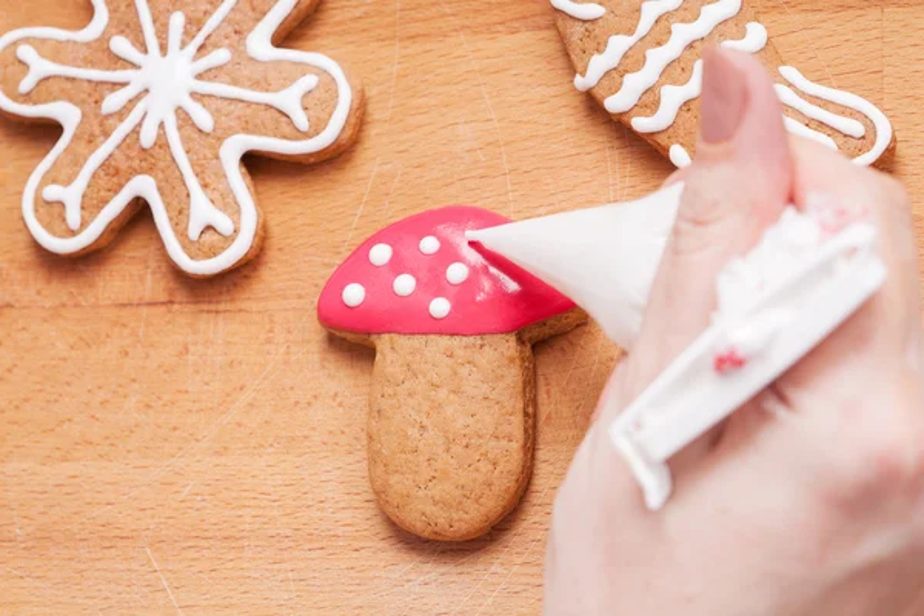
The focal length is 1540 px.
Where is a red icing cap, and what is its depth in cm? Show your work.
Position in the image: (435, 281)
Edge pixels: (327, 284), (573, 305)
Size in pixels = sqrt((573 - 327)^2 + (305 - 284)^2) = 247 px
Real size ≈ 6.2 cm
Distance from the camera = focal length * real size / size in pixels = 1540 * 6.2 / 247 = 38.7 cm
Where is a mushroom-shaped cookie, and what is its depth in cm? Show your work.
Position in the image: (447, 367)
Edge pixels: (431, 213), (462, 539)
Size in pixels = sqrt((462 - 431)^2 + (539 - 213)^2) = 327 px
Real size ≈ 8.2 cm
Distance from the camera = focal length * real size / size in pixels = 1540 * 8.2 / 327 = 38.6 cm
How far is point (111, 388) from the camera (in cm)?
41.6
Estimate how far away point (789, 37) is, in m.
0.400
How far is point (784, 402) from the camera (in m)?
0.295
